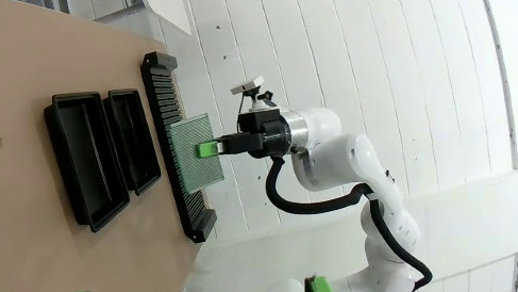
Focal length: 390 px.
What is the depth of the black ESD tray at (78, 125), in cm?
55.3
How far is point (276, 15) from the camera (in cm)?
194.3
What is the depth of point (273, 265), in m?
2.100
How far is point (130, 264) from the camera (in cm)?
62.5
